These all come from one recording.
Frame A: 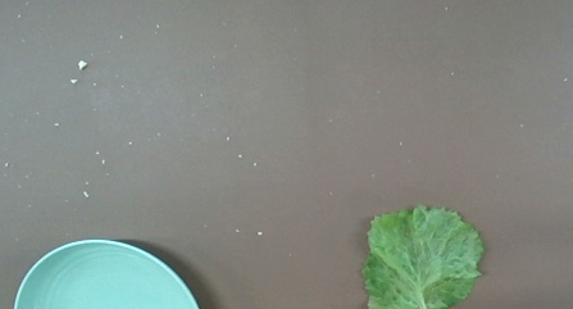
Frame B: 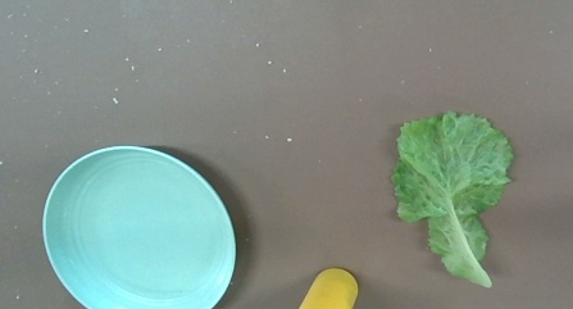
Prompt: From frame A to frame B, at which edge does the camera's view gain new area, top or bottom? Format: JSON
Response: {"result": "bottom"}

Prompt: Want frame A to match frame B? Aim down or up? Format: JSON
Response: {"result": "down"}

